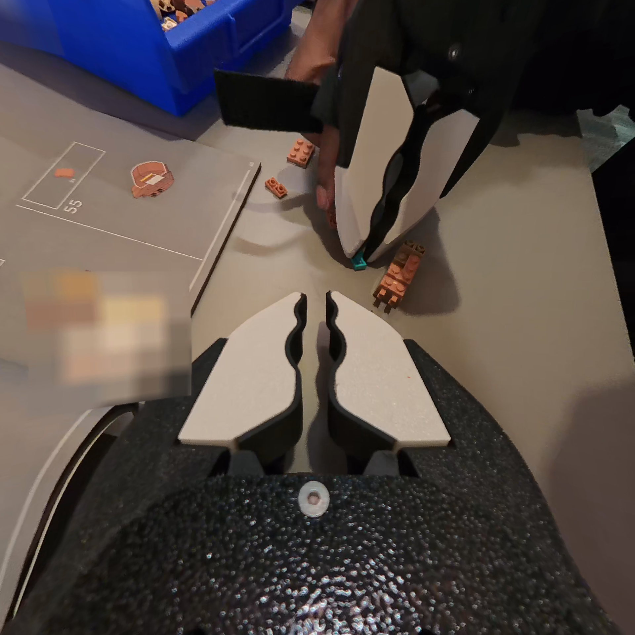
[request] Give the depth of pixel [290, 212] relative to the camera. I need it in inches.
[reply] 7.6
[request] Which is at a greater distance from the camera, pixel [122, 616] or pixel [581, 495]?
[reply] pixel [581, 495]
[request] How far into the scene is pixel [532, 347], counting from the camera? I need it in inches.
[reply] 7.1
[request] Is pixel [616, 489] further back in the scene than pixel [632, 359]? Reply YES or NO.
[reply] NO
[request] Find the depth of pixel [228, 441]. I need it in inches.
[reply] 2.4
